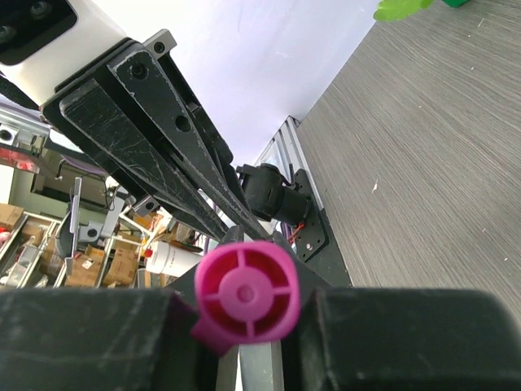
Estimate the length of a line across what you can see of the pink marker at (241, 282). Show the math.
Real size ≈ 1.6 cm
Edge pixels: (236, 244), (249, 343)
Size in the image = √((249 − 236)² + (343 − 244)²) = 100 px
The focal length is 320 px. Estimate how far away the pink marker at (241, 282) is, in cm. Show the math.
Depth = focal length × real size ÷ size in the image = 320 × 1.6 ÷ 100 = 5.1 cm
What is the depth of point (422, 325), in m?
0.033
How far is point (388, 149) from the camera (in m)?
0.466
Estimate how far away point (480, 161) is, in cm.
34.0
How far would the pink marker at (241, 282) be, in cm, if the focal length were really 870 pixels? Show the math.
Depth = focal length × real size ÷ size in the image = 870 × 1.6 ÷ 100 = 13.9 cm
